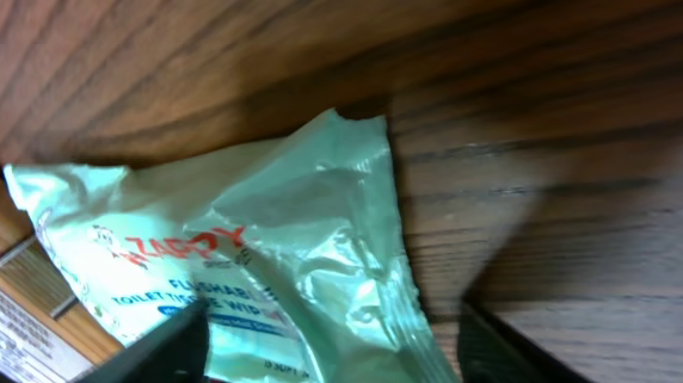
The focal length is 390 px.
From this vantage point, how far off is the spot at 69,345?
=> 15 cm
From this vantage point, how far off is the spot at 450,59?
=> 6 cm
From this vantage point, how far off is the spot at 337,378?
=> 9 cm
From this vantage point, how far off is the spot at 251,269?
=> 8 cm
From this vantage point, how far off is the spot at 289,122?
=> 8 cm
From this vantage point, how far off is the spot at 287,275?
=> 8 cm
